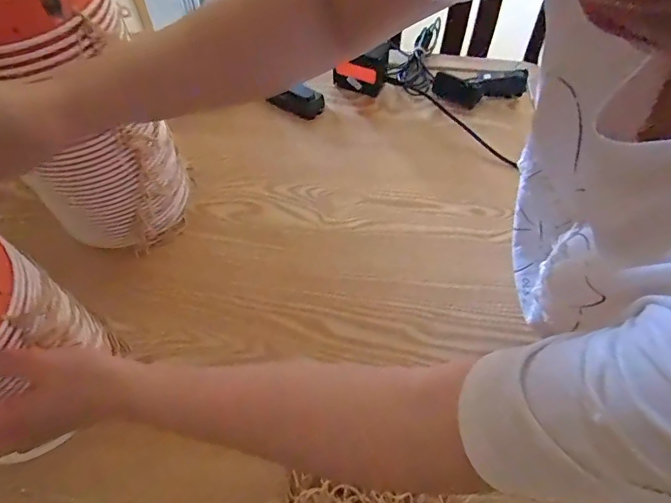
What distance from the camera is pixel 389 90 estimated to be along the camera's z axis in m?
0.722

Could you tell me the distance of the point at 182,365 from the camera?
494 mm

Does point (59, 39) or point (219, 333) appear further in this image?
point (219, 333)

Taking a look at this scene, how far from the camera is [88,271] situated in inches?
21.22

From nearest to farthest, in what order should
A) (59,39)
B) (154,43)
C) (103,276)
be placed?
1. (154,43)
2. (59,39)
3. (103,276)

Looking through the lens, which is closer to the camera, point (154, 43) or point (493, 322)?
point (154, 43)

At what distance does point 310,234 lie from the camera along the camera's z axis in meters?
0.594

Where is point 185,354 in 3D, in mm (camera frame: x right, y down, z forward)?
(-166, 114, 502)

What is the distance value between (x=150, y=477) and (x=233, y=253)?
0.263m

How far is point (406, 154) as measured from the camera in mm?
663

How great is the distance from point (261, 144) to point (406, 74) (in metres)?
0.261

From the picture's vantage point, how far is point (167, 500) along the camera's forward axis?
16.87 inches

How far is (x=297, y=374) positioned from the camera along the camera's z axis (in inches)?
19.43

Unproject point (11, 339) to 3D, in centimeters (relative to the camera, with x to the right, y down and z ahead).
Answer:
(-24.0, 6.5, 33.6)

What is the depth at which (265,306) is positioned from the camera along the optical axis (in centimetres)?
54.0

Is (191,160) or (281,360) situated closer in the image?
(281,360)

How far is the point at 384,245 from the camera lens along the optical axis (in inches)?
23.14

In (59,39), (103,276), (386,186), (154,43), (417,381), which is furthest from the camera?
(386,186)

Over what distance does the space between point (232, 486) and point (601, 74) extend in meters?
0.455

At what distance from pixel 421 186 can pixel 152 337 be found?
0.398 meters

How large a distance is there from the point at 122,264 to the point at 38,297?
0.193m

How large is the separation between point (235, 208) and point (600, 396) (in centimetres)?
49.6

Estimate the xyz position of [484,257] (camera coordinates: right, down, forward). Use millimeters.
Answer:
(190, 8, 577)
